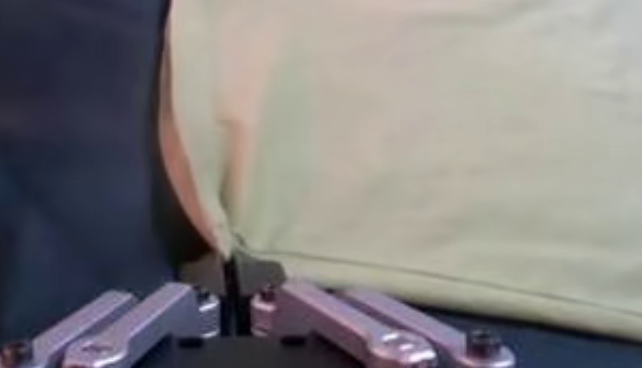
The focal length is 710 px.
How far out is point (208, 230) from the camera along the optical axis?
243mm

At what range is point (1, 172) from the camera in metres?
0.22

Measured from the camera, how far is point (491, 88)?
384 mm

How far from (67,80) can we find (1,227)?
8.2 centimetres

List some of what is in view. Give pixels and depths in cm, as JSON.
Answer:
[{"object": "shirt", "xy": [497, 73], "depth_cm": 39.9}]

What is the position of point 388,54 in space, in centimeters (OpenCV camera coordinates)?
(3.4, -6.8, 37.3)

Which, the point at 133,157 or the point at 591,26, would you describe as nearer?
the point at 133,157

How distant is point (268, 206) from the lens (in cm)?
26.1

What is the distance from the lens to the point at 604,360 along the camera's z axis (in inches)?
10.69

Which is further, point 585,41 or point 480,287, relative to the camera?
point 585,41

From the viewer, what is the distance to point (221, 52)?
320 mm

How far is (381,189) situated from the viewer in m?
0.29

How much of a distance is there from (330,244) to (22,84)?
0.13m

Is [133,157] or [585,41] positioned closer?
[133,157]

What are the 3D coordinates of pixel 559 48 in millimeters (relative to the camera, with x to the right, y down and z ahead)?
(143, -84, 452)

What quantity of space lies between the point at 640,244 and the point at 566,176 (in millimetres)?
41

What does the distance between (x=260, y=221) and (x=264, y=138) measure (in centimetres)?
4.3

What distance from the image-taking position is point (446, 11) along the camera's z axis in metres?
0.43
